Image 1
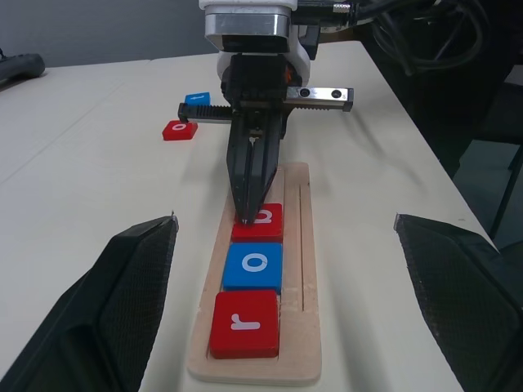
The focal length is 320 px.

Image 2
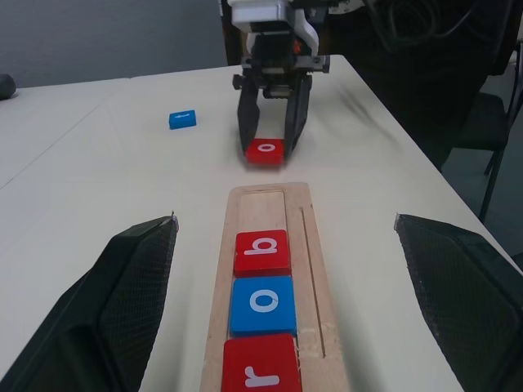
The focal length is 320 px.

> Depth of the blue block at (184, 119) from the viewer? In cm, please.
36.5
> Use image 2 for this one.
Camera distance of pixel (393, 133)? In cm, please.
31.4
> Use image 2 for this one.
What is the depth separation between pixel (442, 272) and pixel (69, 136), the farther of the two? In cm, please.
30.0
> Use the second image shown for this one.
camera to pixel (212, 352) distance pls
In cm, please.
13.8
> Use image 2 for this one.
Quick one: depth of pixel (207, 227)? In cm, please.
22.1
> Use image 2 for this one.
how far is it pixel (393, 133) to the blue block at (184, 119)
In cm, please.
22.4
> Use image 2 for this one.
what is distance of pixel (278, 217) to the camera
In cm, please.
21.2
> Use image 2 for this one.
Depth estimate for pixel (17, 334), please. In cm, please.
16.4
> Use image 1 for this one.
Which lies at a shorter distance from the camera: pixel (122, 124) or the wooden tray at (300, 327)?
wooden tray at (300, 327)
